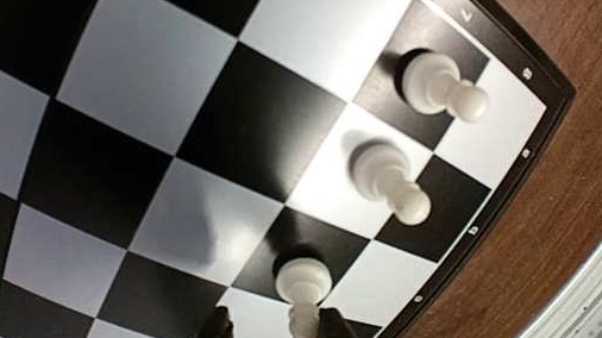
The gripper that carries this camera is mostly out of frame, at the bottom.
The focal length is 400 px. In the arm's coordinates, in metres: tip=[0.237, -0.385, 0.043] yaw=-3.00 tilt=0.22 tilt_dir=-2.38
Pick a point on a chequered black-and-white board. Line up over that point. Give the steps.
Chequered black-and-white board: pixel (144, 45)
Going straight down, the gripper lands at: (265, 280)
Gap right in the picture: about -0.027 m
Gap up in the picture: about 0.068 m
Picture right, in the arm's axes = (cos(yaw), sin(yaw)) = (cos(-3.00), sin(-3.00)) = (-0.990, -0.141)
Picture up, in the arm's axes = (-sin(yaw), cos(yaw)) = (0.141, -0.990)
Move = gap right * picture right + gap up * picture up = -0.027 * (-0.990, -0.141) + 0.068 * (0.141, -0.990) = (0.036, -0.064) m
New position = tip + move = (0.237, -0.385) + (0.036, -0.064) = (0.273, -0.449) m
Length of the move = sqrt(0.036^2 + (-0.064)^2) = 0.073 m
Lined up before moving (within 0.02 m)? 0.073 >= 0.02, so no
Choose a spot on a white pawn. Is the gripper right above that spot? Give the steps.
White pawn: pixel (434, 88)
Going straight down, the gripper lands at: (265, 280)
Gap right in the picture: about 0.041 m
Gap up in the picture: about 0.058 m
Picture right, in the arm's axes = (cos(yaw), sin(yaw)) = (cos(-3.00), sin(-3.00)) = (-0.990, -0.141)
Picture up, in the arm's axes = (-sin(yaw), cos(yaw)) = (0.141, -0.990)
Move = gap right * picture right + gap up * picture up = 0.041 * (-0.990, -0.141) + 0.058 * (0.141, -0.990) = (-0.032, -0.063) m
New position = tip + move = (0.237, -0.385) + (-0.032, -0.063) = (0.205, -0.448) m
Length of the move = sqrt((-0.032)^2 + (-0.063)^2) = 0.071 m
Lined up (within 0.02 m)? 0.071 >= 0.02, so no
